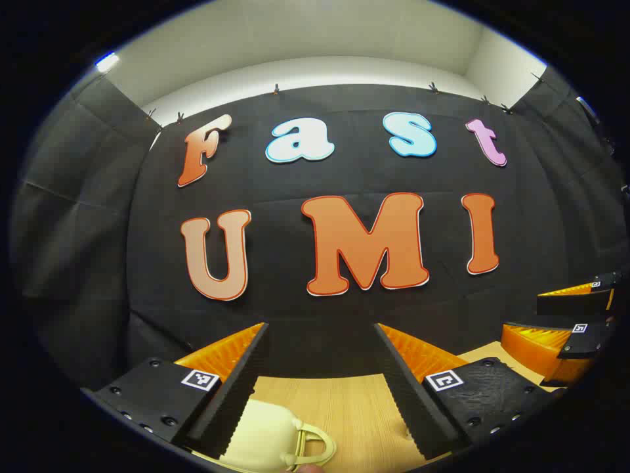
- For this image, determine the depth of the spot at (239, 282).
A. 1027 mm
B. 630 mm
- B
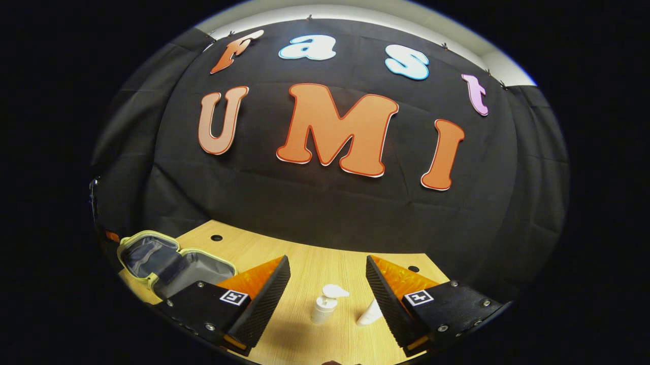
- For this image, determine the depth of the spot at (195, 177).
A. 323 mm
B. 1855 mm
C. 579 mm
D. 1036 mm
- C
